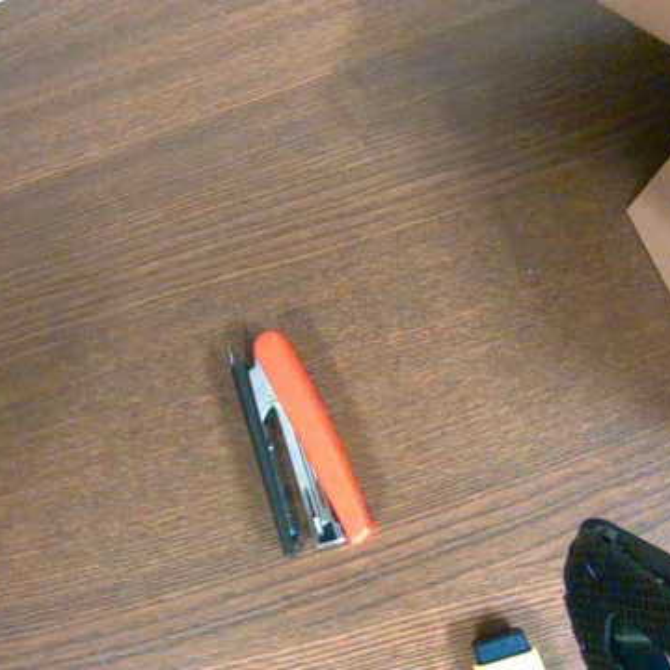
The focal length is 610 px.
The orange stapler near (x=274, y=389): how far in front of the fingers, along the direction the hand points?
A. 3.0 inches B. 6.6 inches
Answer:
B. 6.6 inches
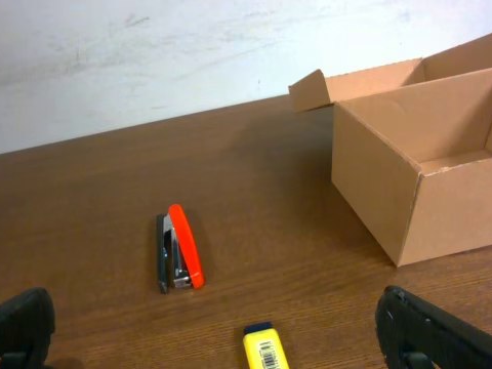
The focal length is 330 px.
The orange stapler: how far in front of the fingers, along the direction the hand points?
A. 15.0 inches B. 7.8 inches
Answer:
B. 7.8 inches
